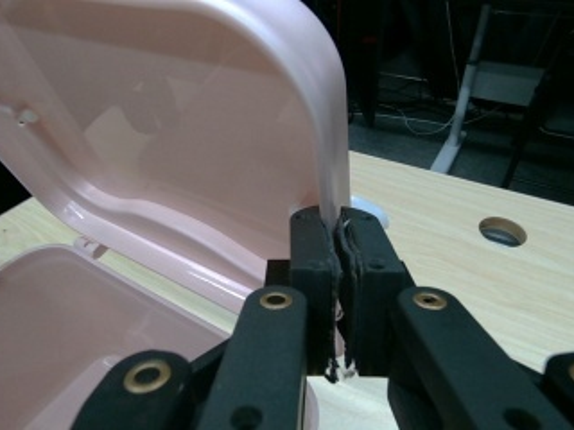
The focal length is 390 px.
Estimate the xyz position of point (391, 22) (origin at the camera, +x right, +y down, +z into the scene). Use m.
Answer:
(0.516, -0.946, 1.890)

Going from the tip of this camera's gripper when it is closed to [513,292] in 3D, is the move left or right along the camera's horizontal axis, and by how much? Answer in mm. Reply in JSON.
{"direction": "right", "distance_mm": 204}

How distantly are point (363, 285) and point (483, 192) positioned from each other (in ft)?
1.539

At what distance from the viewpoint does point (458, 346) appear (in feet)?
0.190

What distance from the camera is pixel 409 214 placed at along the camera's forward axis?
45.7cm

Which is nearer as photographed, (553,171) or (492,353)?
(492,353)

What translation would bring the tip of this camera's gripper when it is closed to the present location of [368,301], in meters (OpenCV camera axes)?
(0.005, 0.011, -0.035)

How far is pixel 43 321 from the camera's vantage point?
0.278m

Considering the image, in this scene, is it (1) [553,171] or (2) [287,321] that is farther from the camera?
(1) [553,171]

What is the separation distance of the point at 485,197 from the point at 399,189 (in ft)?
0.343

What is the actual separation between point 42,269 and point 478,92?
5.331ft

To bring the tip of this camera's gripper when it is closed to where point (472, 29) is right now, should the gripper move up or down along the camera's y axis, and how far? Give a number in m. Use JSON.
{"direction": "up", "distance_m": 0.778}

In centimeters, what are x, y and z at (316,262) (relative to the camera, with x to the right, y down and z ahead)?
(0.6, 1.0, 8.1)

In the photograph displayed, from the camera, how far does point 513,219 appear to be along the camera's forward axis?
0.441m

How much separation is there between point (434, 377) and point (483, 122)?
206.7 centimetres

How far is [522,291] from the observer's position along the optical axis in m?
0.364

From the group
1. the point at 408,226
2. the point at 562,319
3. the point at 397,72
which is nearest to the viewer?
the point at 562,319

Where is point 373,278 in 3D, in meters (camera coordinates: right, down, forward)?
(0.017, 0.013, 0.077)

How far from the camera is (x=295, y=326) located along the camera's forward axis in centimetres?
6.3

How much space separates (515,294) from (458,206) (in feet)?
0.437

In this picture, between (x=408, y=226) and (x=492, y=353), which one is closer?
(x=492, y=353)

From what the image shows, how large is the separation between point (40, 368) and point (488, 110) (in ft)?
6.310

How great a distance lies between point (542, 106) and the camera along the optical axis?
107.4cm

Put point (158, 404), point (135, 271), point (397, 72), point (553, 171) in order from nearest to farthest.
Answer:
1. point (158, 404)
2. point (135, 271)
3. point (553, 171)
4. point (397, 72)

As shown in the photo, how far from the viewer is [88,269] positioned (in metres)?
0.251

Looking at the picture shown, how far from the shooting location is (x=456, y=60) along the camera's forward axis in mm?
1708

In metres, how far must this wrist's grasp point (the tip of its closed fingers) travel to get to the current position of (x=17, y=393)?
0.289
